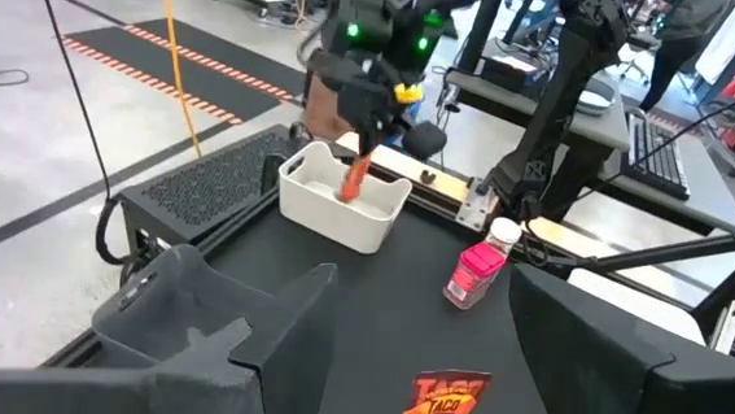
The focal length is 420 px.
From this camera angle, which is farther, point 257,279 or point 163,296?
point 257,279

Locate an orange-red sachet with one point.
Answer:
(353, 179)

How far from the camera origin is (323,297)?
91 millimetres

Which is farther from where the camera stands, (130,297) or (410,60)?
(410,60)

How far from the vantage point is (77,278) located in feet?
4.921

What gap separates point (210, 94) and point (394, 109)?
263.6 cm

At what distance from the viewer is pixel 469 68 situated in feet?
3.549

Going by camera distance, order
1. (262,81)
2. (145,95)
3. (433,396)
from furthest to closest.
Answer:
(262,81)
(145,95)
(433,396)

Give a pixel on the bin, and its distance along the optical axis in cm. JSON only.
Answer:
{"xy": [341, 205], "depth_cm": 63.2}

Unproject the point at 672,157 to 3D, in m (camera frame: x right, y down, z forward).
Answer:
(0.831, -0.135, 1.106)

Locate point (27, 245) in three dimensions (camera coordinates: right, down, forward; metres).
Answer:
(-1.238, 0.142, 1.565)

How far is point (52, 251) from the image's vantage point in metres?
1.571

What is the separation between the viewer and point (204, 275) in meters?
0.512

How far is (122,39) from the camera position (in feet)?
10.509

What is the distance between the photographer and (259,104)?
9.483ft

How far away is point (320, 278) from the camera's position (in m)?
0.097

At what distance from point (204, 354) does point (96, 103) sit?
2.901 meters

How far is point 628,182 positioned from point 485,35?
1.631 feet

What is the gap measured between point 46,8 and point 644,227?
4.143 metres
